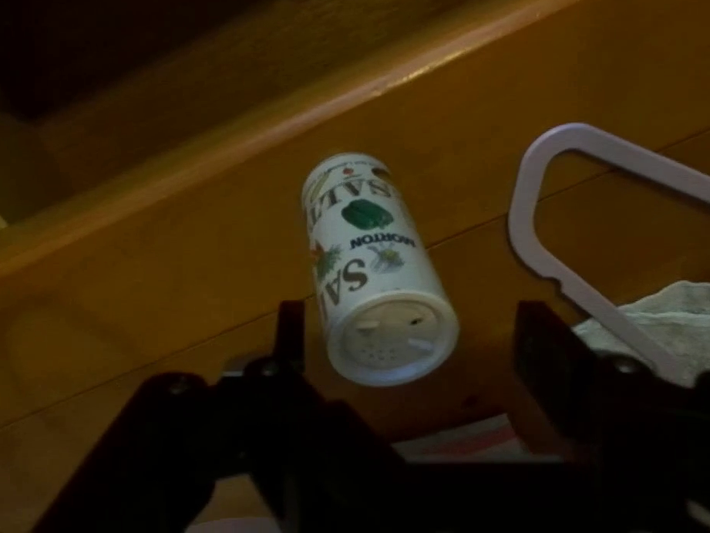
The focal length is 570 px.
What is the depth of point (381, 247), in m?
0.171
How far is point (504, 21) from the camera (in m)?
0.212
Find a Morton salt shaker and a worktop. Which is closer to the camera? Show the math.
Morton salt shaker: at (379, 263), depth ≈ 16.6 cm
Worktop: at (159, 285), depth ≈ 26.5 cm
Compare the depths: 16.6 < 26.5
Closer to the camera: Morton salt shaker
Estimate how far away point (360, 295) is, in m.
0.159
